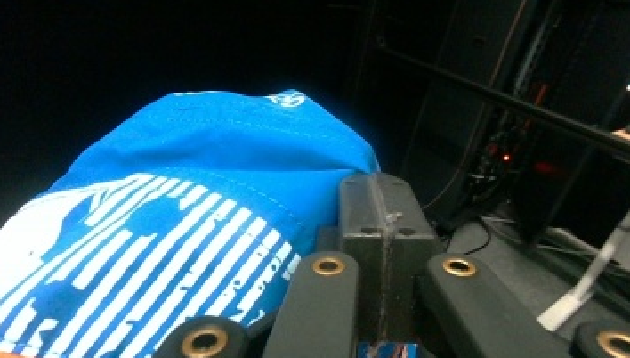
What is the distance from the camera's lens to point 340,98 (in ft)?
5.210

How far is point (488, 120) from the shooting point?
4.685ft

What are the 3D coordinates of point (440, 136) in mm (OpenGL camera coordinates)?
(508, 172, -1545)

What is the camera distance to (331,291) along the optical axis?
68 millimetres

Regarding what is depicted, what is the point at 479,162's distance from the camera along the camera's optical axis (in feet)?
6.120

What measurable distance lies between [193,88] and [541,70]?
1607 millimetres

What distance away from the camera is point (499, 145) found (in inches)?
77.18

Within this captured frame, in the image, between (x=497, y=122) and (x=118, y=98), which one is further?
(x=497, y=122)

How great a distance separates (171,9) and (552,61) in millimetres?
1669

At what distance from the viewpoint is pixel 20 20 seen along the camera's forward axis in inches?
36.72

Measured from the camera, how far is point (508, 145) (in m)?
1.946

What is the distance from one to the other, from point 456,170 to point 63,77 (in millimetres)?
1346

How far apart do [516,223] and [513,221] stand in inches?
4.13

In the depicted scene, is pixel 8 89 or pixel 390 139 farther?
pixel 390 139

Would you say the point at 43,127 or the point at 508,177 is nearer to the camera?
the point at 43,127

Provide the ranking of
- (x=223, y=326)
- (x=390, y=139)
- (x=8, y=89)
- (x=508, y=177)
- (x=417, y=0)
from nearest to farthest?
(x=223, y=326) < (x=8, y=89) < (x=417, y=0) < (x=390, y=139) < (x=508, y=177)

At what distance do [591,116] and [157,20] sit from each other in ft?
4.915

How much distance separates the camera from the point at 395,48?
152.7 cm

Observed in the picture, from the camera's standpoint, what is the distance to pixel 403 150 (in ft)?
5.419

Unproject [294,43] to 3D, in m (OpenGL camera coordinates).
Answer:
(-0.068, 0.462, -1.337)

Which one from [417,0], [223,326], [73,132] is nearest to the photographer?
[223,326]

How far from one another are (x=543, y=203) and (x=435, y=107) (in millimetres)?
625

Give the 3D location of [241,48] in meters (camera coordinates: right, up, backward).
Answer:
(-0.232, 0.411, -1.245)
